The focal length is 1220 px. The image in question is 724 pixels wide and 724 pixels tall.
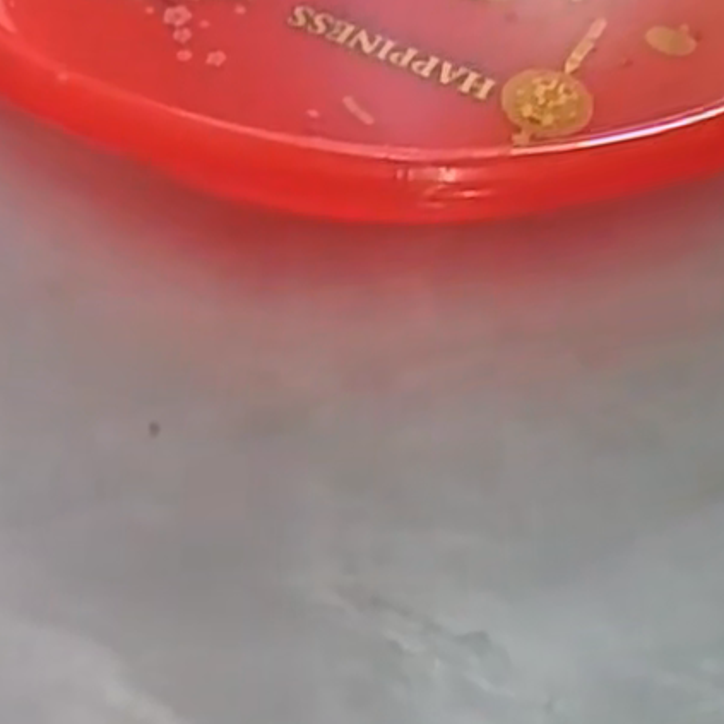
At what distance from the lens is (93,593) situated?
16.7 cm

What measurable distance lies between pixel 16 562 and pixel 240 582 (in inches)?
1.22

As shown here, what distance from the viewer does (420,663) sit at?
16.3cm

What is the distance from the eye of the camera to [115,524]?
0.172 m

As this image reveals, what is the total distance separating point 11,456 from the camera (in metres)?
0.176

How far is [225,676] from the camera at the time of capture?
161 millimetres

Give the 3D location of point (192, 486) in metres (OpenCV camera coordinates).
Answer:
(-0.024, 0.018, 0.176)

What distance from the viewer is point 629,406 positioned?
7.28 inches

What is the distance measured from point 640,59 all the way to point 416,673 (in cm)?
12.2

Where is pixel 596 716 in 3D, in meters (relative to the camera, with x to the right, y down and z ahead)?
(0.029, 0.044, 0.160)

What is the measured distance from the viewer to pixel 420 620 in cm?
16.6

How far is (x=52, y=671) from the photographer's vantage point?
16.0cm

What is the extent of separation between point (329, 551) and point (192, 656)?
0.91 inches

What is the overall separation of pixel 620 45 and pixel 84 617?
0.452 feet

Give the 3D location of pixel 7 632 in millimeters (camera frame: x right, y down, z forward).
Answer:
(-47, 36, 163)

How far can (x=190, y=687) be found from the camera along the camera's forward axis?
0.526ft
